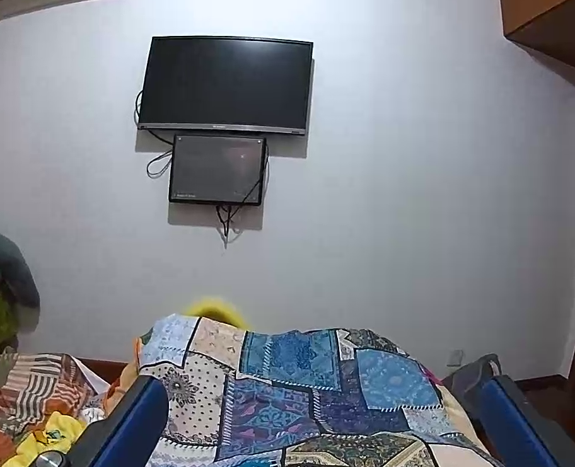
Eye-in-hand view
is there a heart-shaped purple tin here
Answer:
No.
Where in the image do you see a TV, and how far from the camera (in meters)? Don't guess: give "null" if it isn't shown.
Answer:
<226, 86>, 1.56 metres
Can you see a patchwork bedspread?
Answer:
Yes.
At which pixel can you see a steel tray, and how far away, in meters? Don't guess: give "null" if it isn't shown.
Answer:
null
